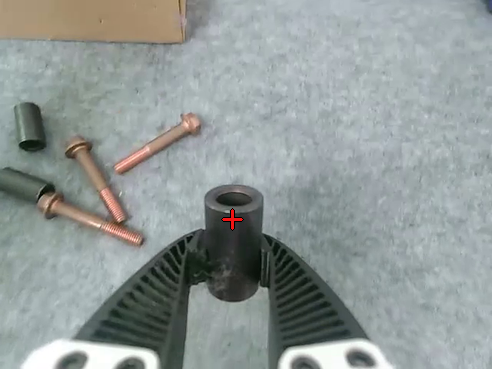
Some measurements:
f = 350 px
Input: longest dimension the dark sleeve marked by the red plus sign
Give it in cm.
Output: approximately 4.2 centimetres
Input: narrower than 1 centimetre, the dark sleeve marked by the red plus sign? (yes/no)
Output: no
